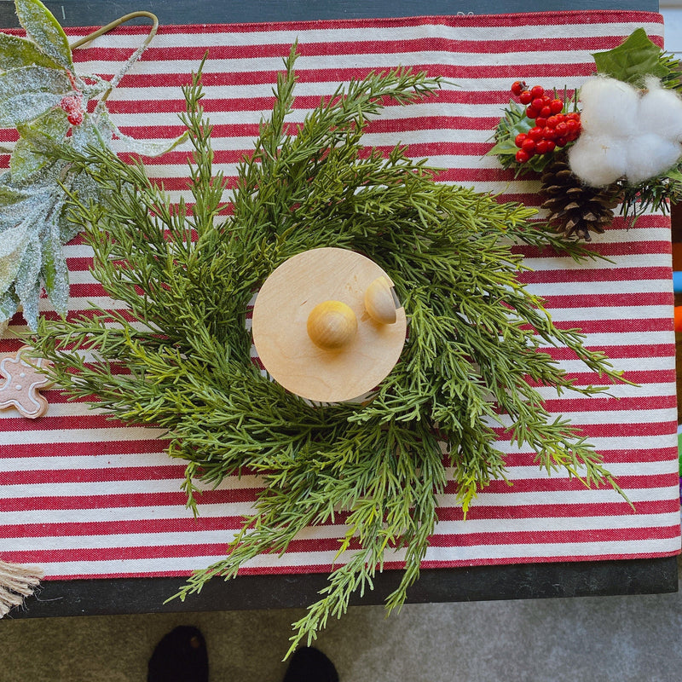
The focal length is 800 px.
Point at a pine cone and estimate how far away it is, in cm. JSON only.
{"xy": [577, 202], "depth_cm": 51.8}
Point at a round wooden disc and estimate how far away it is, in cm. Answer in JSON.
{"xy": [295, 340], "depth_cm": 46.7}
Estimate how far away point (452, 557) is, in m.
0.544
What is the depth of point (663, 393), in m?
0.554
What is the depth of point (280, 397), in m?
0.493
